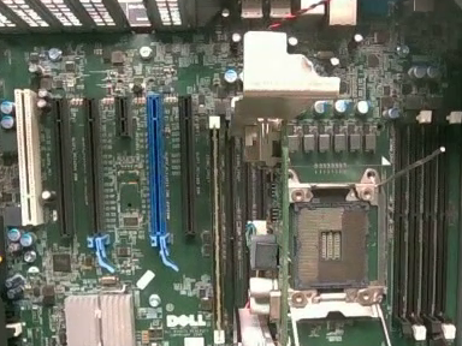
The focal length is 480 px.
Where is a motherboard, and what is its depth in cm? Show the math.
Pixel: (143, 213)
Endpoints: (6, 240), (457, 203)
Apparent span = sqrt((457 - 6)^2 + (240 - 203)^2) = 453 px
Physical span: about 30.6 cm
Depth = focal length * physical span / apparent span = 480 * 30.6 / 453 = 32.4 cm
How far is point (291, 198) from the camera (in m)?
0.317
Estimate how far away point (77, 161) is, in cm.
31.2
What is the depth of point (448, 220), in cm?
32.5
